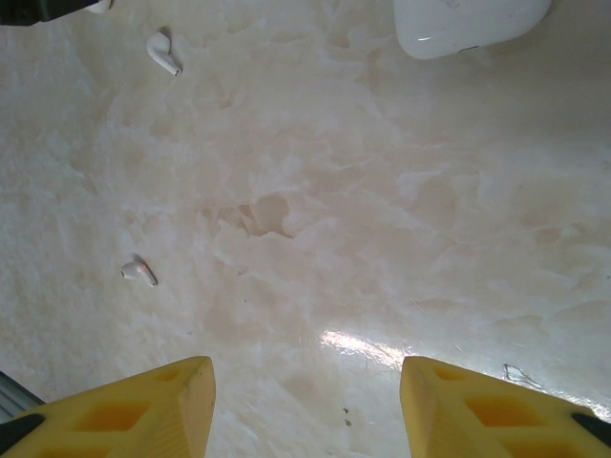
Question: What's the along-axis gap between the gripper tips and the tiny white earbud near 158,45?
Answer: 0.224 meters ahead.

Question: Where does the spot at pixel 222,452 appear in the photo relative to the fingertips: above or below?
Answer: In the photo, the spot at pixel 222,452 is below the fingertips.

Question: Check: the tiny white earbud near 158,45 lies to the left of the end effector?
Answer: yep

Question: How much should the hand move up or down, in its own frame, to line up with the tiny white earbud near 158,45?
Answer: Move the gripper 0.077 meters up.

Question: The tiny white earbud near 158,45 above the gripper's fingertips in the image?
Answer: Yep.

